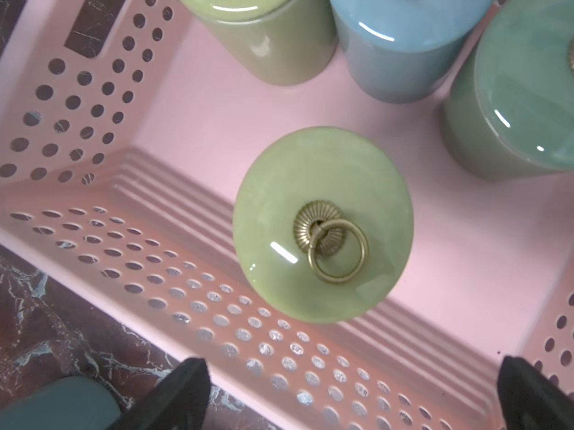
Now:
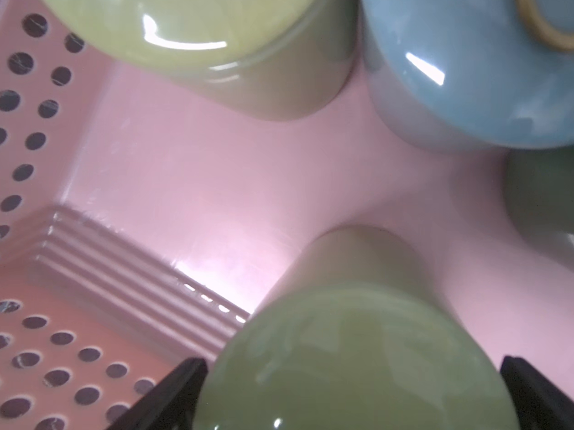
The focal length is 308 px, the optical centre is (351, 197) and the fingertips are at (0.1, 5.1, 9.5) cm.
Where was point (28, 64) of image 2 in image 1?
[132, 44]
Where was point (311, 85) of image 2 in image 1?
[304, 56]
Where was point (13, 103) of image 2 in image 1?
[121, 68]
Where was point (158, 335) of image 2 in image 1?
[197, 242]
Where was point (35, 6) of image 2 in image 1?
[141, 8]
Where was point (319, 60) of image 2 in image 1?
[308, 39]
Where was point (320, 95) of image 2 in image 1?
[312, 67]
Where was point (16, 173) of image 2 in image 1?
[114, 117]
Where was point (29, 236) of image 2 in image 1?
[113, 168]
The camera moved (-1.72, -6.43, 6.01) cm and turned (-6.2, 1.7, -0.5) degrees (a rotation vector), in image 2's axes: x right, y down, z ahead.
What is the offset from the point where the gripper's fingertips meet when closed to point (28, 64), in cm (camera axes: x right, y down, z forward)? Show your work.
Same point in image 1: (132, 44)
Lens distortion: small
Without the rotation = (132, 44) rotated by (6.2, -1.7, 0.5) degrees = (105, -6)
Disparity in x = 105 - 28 = 77 px
Pixels from centre = 105 - 351 = -246 px
Depth = (focal length * move right - pixels from centre * move ahead) / disparity = (308 * (-1.72) - (-246) * 6.01) / 77 = (-529.76 - (-1478.46)) / 77 = 948.7 / 77 = 12.3 cm
Right of the camera ~ -13.0 cm
Down from the camera ~ -5.0 cm
From the fingertips = (right, down, depth) - fingertips = (-13.0, -5.0, 12.3) - (0.1, 5.1, 9.5) = (-13.1, -10.1, 2.8) cm
Between the fingers? no
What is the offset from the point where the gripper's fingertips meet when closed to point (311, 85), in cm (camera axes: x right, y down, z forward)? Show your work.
Same point in image 1: (304, 56)
Lens distortion: small, but non-square pixels can throw off triangulation
Depth by eye ~ 10.8 cm
Right of the camera ~ -1.4 cm
Down from the camera ~ -3.7 cm
From the fingertips = (right, down, depth) - fingertips = (-1.4, -3.7, 10.8) - (0.1, 5.1, 9.5) = (-1.5, -8.8, 1.3) cm
Between the fingers? no
